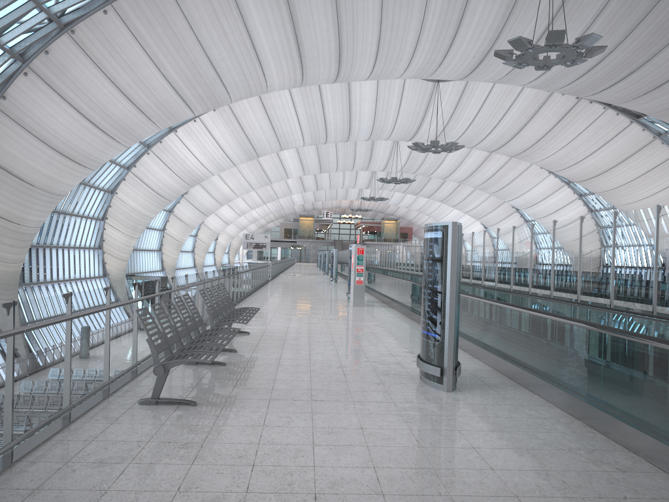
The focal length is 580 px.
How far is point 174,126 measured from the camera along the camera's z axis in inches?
1631

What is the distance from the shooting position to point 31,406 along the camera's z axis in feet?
14.2

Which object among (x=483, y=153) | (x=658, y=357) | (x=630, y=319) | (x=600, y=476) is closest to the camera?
(x=600, y=476)

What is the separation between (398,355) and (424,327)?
2.01 meters

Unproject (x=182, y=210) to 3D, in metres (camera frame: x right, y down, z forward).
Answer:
(-16.54, -4.45, 63.09)

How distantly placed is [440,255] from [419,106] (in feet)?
130

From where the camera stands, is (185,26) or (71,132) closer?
(185,26)

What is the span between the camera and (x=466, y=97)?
1693 inches

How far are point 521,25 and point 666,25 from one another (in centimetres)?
636

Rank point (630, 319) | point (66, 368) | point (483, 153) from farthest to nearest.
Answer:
point (483, 153)
point (630, 319)
point (66, 368)

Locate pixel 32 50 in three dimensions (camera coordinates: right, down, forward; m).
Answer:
(-12.19, -8.12, 23.42)

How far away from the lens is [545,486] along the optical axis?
12.4 ft

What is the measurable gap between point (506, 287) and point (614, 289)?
4.25 m

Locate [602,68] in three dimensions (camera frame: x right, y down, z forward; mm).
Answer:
(13770, -9365, 29821)

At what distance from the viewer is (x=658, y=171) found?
45.5 metres

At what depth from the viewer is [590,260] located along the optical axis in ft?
28.2

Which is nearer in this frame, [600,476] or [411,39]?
[600,476]

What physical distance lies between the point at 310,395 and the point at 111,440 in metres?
2.16

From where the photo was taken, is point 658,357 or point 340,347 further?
point 340,347

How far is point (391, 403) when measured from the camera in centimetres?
580

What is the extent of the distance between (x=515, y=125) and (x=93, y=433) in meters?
45.4

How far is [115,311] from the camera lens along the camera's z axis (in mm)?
6156

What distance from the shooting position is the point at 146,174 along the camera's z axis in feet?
144
